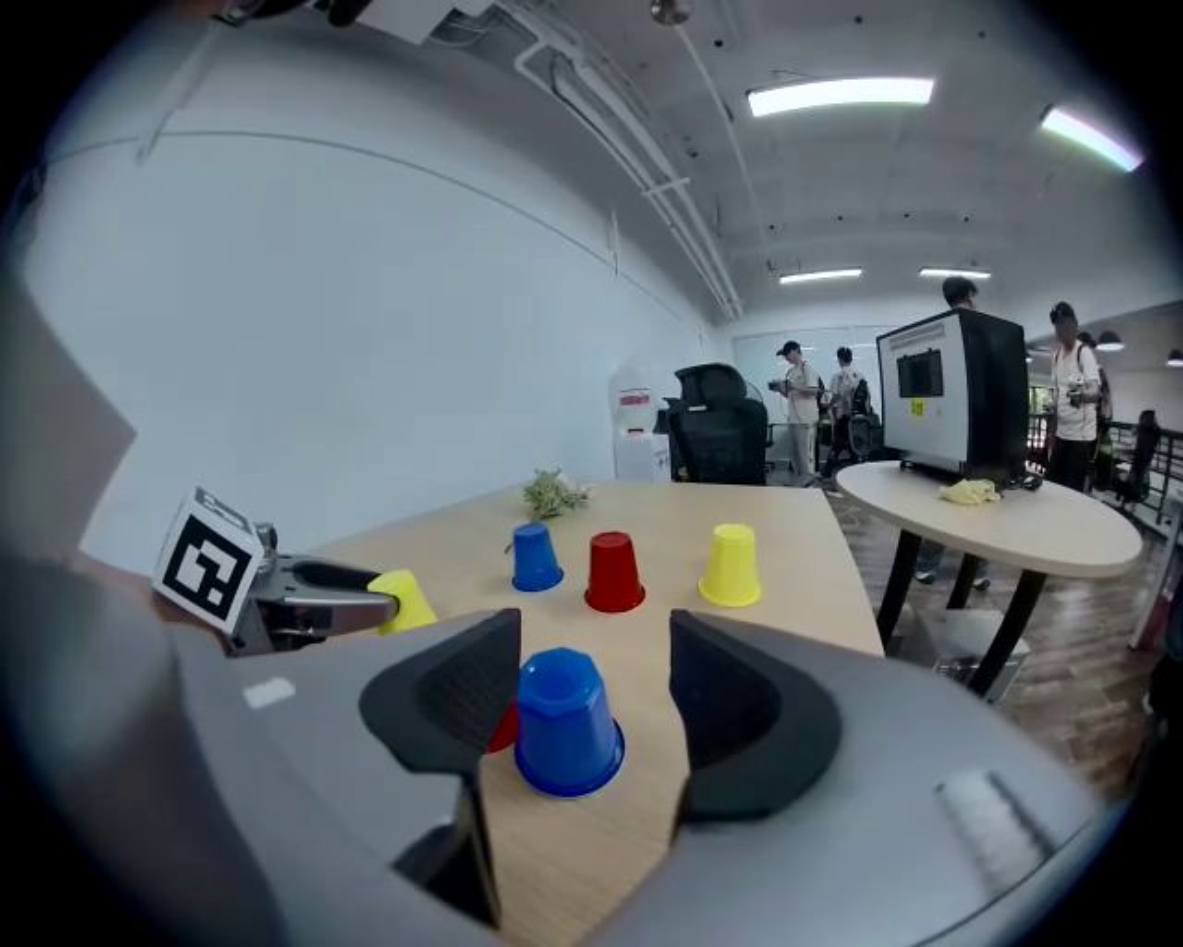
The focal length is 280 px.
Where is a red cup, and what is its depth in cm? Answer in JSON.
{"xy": [614, 583], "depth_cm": 29.3}
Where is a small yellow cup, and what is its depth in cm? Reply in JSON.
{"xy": [729, 583], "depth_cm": 27.6}
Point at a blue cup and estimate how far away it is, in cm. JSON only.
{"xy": [561, 722], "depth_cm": 10.7}
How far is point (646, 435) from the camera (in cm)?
180.1
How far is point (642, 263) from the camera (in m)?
2.322
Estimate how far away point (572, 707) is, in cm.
11.0
